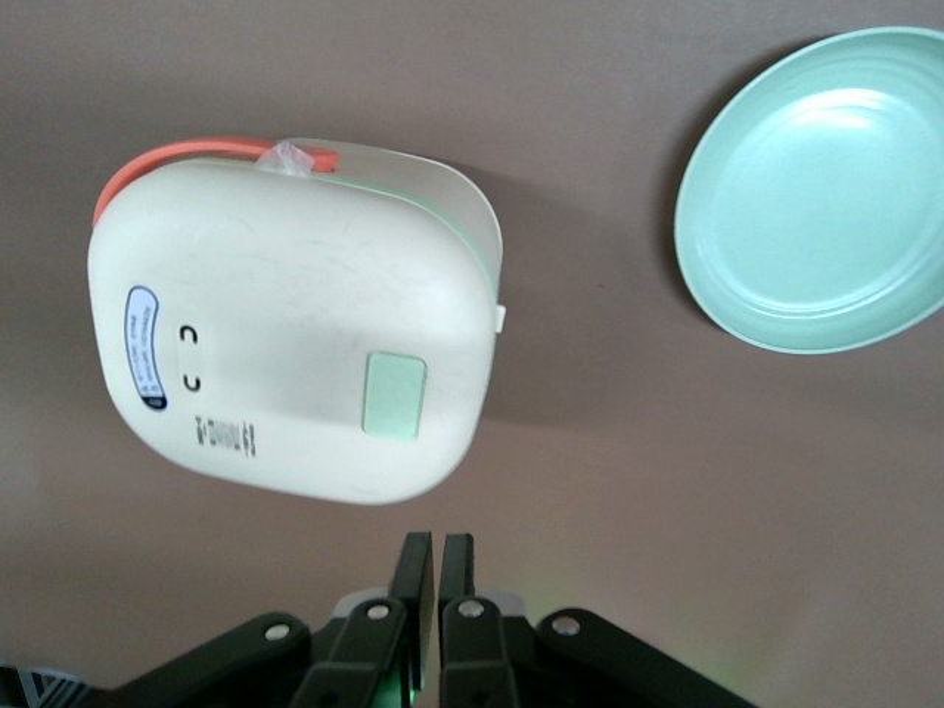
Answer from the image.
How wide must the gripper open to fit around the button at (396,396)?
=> Around 2.6 centimetres.
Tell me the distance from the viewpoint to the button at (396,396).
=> Around 25.5 centimetres.
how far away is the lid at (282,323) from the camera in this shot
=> Around 24.3 centimetres.
